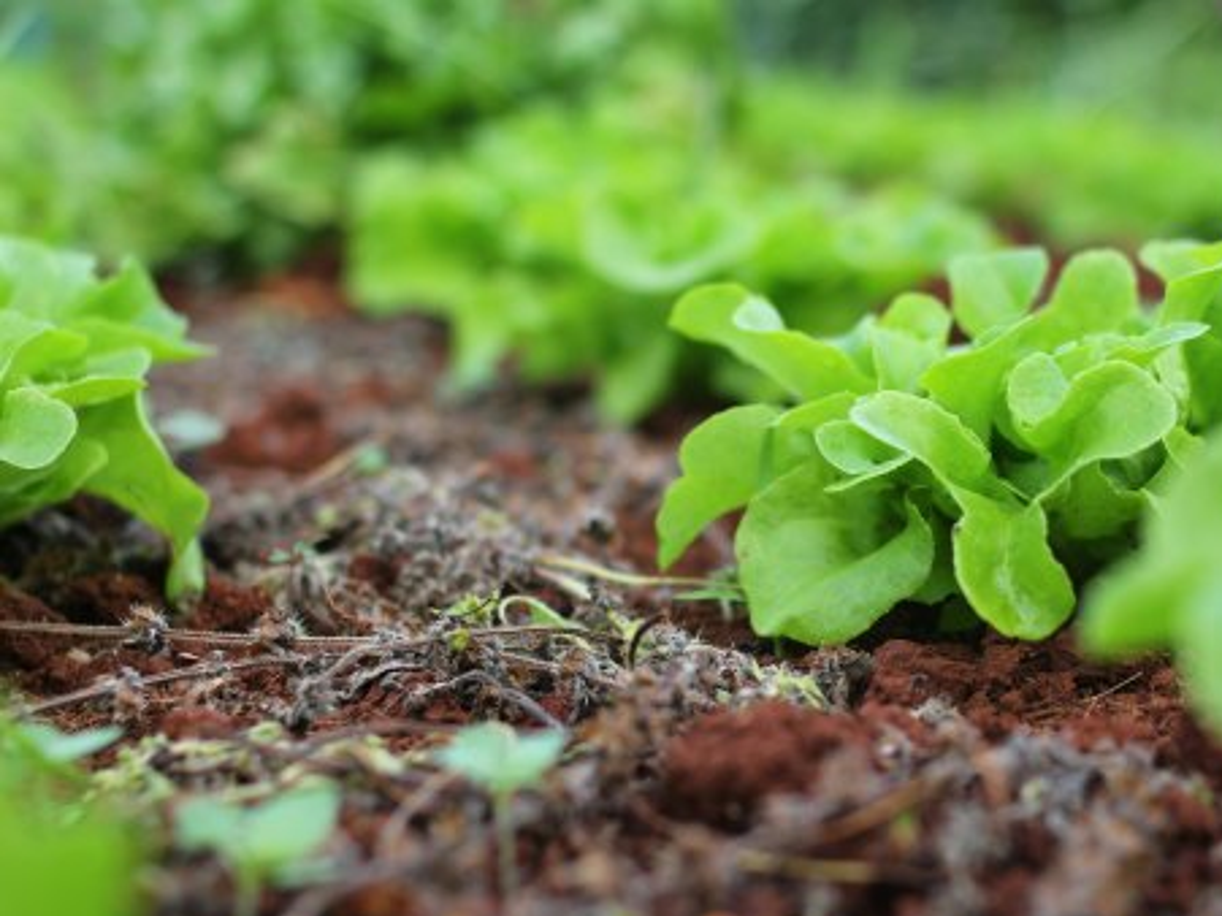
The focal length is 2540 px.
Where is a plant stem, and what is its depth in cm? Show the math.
Position in the image: (505, 844)
Edge pixels: (502, 795), (505, 903)
Size in pixels = √((505 - 502)² + (903 - 795)²) = 108 px
Real size ≈ 2.4 cm
Distance = focal length × real size / size in pixels = 2540 × 2.4 / 108 = 56.4 cm
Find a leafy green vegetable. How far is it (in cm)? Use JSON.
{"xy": [1012, 421], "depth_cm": 70.4}
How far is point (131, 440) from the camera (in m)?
0.761
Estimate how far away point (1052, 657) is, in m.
0.711
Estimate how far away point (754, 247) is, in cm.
104.0
